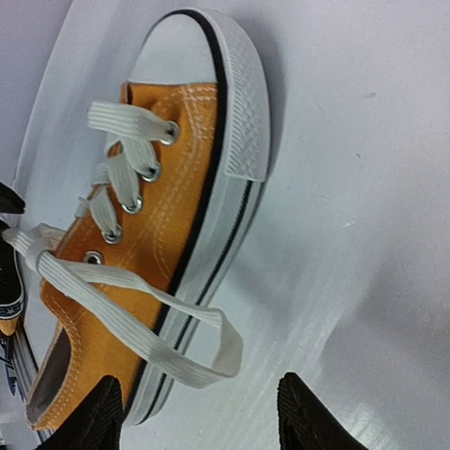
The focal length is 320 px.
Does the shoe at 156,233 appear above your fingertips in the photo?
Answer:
Yes.
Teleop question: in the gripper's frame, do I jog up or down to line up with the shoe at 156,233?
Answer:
Up.
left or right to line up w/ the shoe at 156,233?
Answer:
Left.
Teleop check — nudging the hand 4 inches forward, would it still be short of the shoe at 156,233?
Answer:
No.
